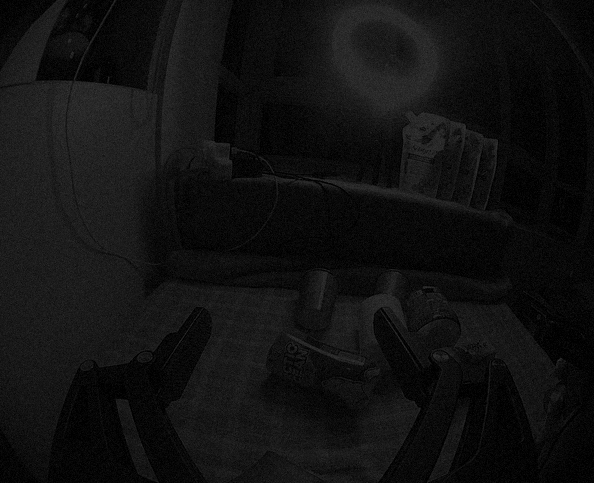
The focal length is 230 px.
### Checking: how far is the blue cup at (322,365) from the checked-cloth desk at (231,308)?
20.3cm

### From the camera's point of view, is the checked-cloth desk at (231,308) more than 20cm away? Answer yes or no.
Yes

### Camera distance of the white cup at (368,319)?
28.9cm

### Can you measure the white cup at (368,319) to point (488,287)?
36.5cm

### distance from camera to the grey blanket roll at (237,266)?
41.5cm

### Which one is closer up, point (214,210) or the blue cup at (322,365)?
The blue cup at (322,365)

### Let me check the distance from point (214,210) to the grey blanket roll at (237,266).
12.2cm

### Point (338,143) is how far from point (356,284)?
90.2cm

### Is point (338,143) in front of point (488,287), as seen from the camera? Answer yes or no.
No

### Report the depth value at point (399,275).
37.3cm

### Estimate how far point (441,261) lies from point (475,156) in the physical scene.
31.5cm

